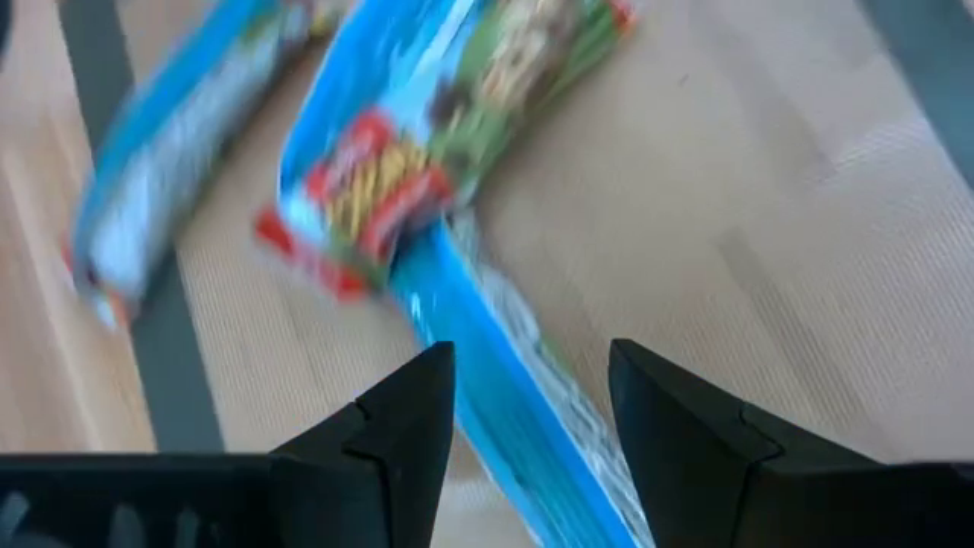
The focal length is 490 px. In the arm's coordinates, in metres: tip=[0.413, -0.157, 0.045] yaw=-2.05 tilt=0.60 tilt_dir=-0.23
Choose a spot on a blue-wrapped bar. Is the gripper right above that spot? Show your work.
Blue-wrapped bar: pixel (510, 398)
Spot straight below the gripper: (546, 371)
Gap right in the picture: about -0.010 m
Gap up in the picture: about -0.007 m
Picture right, in the arm's axes = (cos(yaw), sin(yaw)) = (cos(-2.05), sin(-2.05)) = (-0.461, -0.887)
Picture up, in the arm's axes = (-sin(yaw), cos(yaw)) = (0.887, -0.461)
Move = gap right * picture right + gap up * picture up = -0.010 * (-0.461, -0.887) + (-0.007) * (0.887, -0.461) = (-0.002, 0.012) m
Target = tip + move = (0.413, -0.157) + (-0.002, 0.012) = (0.411, -0.145) m
Length of the move = sqrt((-0.002)^2 + 0.012^2) = 0.012 m
Lined up (within 0.02 m)? 0.012 < 0.02, so yes
